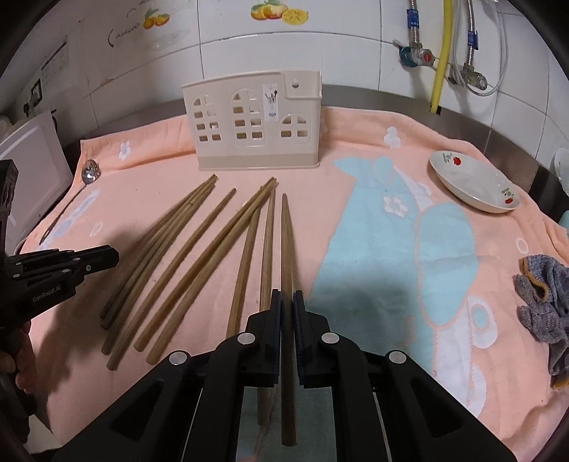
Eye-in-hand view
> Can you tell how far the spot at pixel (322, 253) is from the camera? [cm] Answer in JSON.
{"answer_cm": 19.1}
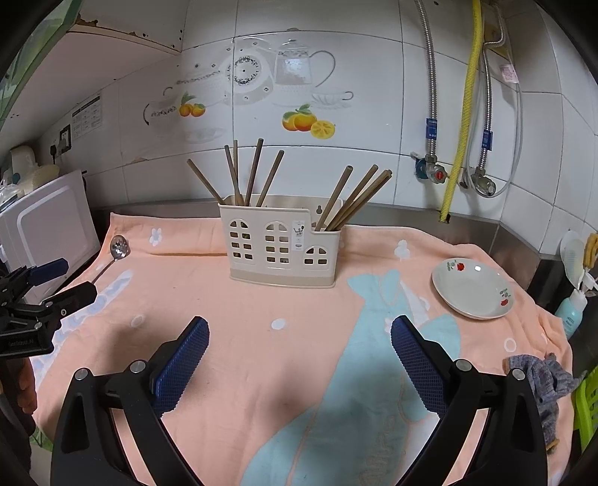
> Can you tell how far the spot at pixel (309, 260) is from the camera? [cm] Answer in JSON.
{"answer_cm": 37.1}
